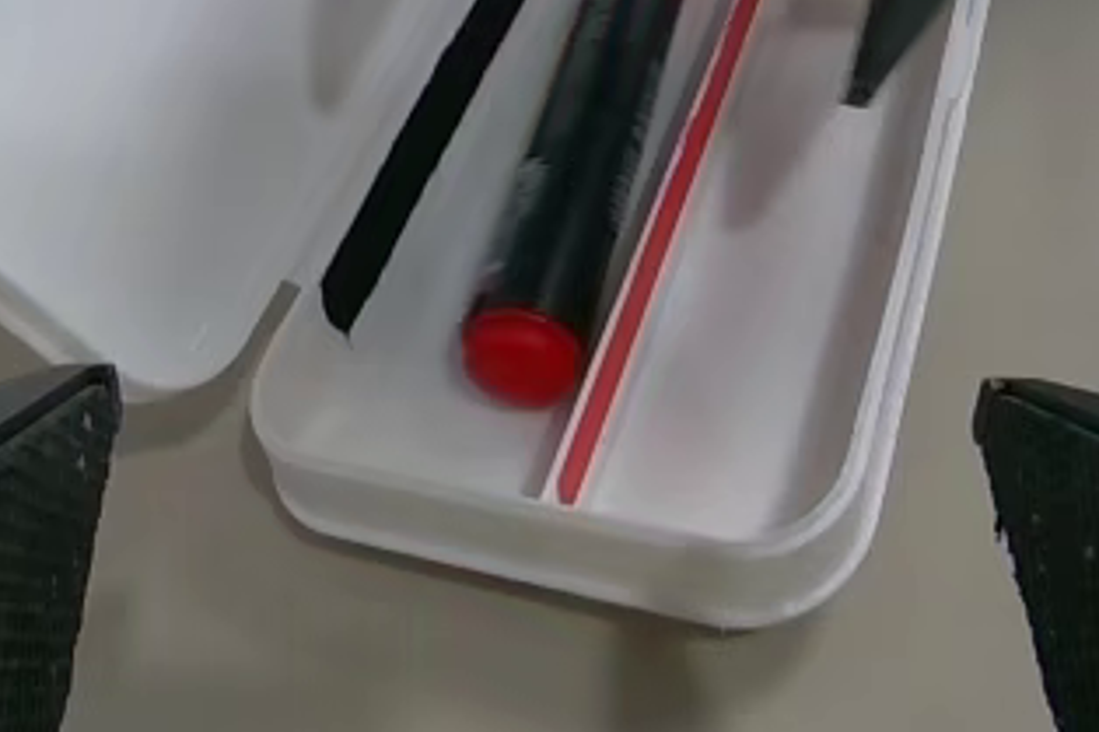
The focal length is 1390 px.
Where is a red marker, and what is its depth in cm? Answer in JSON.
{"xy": [586, 134], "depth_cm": 22.5}
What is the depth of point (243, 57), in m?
0.222
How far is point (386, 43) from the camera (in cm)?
25.0
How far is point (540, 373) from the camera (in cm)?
20.3
